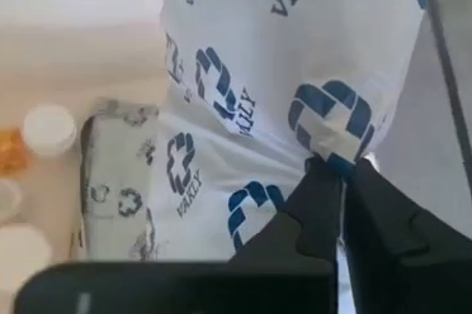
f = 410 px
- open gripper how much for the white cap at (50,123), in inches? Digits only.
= 1.7
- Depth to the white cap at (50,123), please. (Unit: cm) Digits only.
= 35.0
